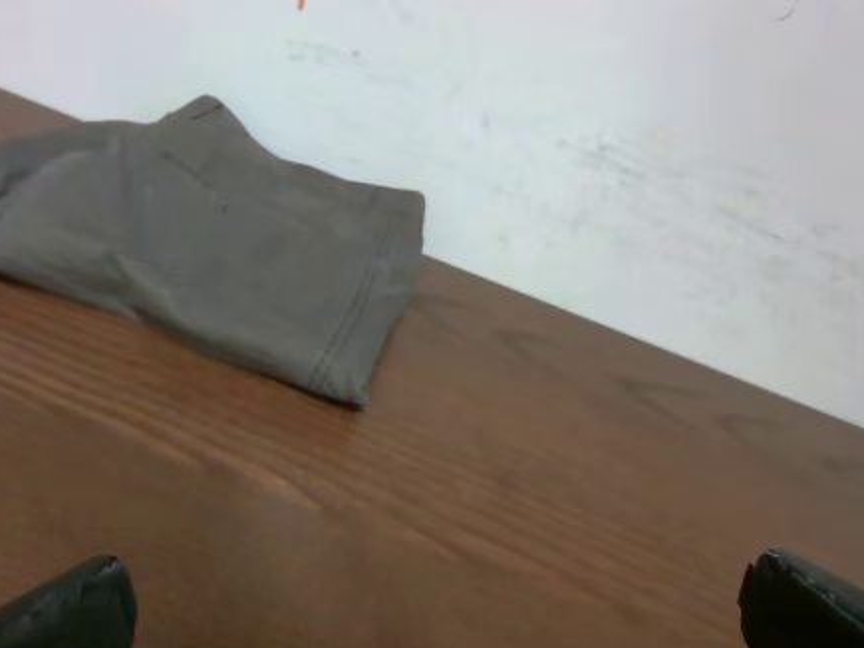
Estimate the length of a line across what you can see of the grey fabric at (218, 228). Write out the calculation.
Actual span ≈ 28.0 cm
Endpoints: (1, 146), (406, 299)
Span in the image = √((406 − 1)² + (299 − 146)²) = 433 px
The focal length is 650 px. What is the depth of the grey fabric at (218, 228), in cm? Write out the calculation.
Distance from the camera = focal length × actual span ÷ span in the image = 650 × 28.0 ÷ 433 = 42.0 cm
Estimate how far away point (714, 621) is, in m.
0.350
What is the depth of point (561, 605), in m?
0.320
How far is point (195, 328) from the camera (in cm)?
36.6
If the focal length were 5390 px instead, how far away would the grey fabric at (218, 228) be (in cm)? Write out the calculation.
Distance from the camera = focal length × actual span ÷ span in the image = 5390 × 28.0 ÷ 433 = 348.5 cm
